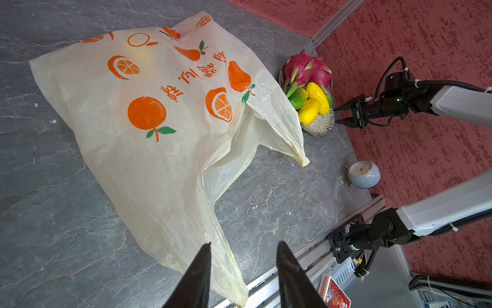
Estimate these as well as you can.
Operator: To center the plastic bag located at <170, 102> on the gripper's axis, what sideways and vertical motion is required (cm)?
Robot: The alignment correction needed for the plastic bag located at <170, 102> in the gripper frame is 9.3cm left and 4.3cm up.
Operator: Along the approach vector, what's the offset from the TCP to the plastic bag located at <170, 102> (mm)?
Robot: About 158mm, forward only.
